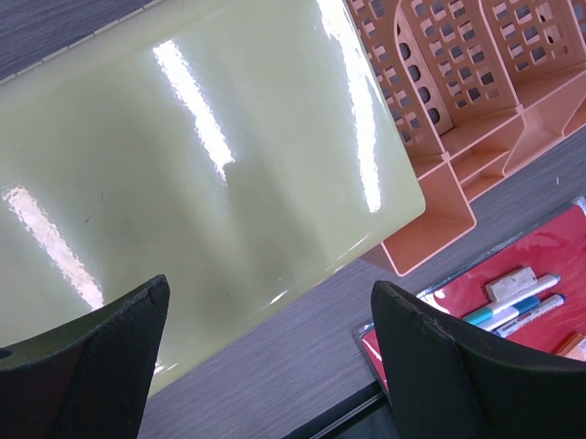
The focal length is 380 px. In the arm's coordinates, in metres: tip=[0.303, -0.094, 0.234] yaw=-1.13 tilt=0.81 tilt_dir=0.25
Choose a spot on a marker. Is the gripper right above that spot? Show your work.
Marker: at (547, 282)
Spot straight below the gripper: (260, 268)
Error right in the image ≈ 0.347 m
Error up in the image ≈ -0.053 m
Image right, in the arm's axes = (cos(yaw), sin(yaw)) = (cos(-1.13), sin(-1.13)) = (0.427, -0.904)
Image up, in the arm's axes = (-sin(yaw), cos(yaw)) = (0.904, 0.427)
Move = error right × image right + error up × image up = 0.347 × (0.427, -0.904) + (-0.053) × (0.904, 0.427) = (0.100, -0.336) m
Target = tip + move = (0.303, -0.094) + (0.100, -0.336) = (0.403, -0.430) m
Distance to move = √(0.100² + (-0.336)²) = 0.351 m
Lined up (within 0.02 m)? 0.351 ≥ 0.02, so no
